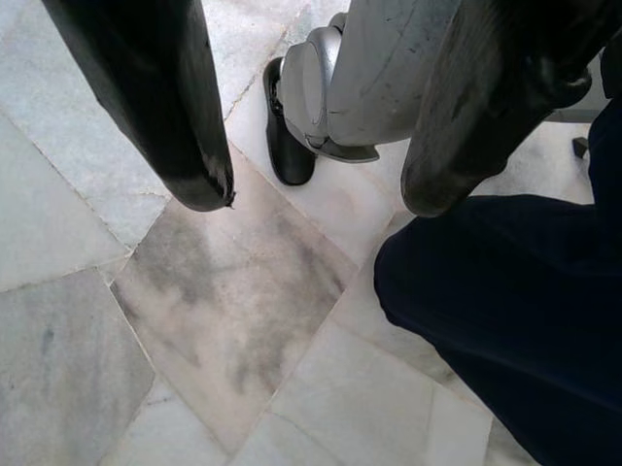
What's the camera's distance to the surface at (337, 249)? Relative to the camera, the surface at (337, 249) sits at a depth of 0.636 meters.
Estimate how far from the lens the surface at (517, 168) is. The image puts the surface at (517, 168) at a depth of 0.666 meters.
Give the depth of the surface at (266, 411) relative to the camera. The image puts the surface at (266, 411) at a depth of 0.632 meters.
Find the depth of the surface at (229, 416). Relative to the camera, the surface at (229, 416) sits at a depth of 0.624 meters.
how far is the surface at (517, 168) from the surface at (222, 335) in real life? From the surface at (222, 335) to the surface at (517, 168) it is 0.568 meters.
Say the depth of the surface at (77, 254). The distance between the lens and the surface at (77, 254) is 0.581 meters.
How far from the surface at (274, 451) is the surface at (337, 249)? The distance of the surface at (337, 249) from the surface at (274, 451) is about 0.347 meters.
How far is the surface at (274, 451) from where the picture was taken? Measured from the camera, the surface at (274, 451) is 0.636 meters away.
